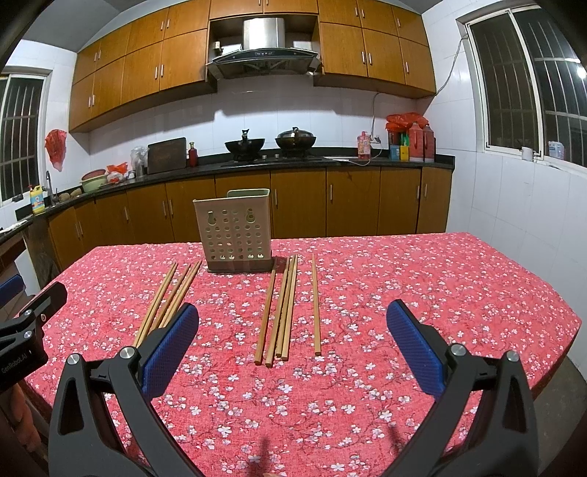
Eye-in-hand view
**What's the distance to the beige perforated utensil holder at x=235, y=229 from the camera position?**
Measured from the camera, the beige perforated utensil holder at x=235, y=229 is 384 millimeters away.

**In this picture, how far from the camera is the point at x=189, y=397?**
The depth at the point at x=189, y=397 is 171 millimeters.

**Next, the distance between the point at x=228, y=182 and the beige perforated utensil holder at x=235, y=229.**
The Euclidean distance from the point at x=228, y=182 to the beige perforated utensil holder at x=235, y=229 measures 1159 millimeters.

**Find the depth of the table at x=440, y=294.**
From the viewpoint of this photo, the table at x=440, y=294 is 313 millimeters away.

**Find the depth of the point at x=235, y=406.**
Seen from the camera, the point at x=235, y=406 lies at a depth of 168 millimeters.

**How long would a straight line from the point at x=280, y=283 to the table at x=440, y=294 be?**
Going straight from the point at x=280, y=283 to the table at x=440, y=294 covers 277 millimeters.

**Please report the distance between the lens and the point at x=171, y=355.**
From the lens, the point at x=171, y=355 is about 75 millimeters away.

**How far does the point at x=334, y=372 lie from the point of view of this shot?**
Measured from the camera, the point at x=334, y=372 is 208 millimeters away.

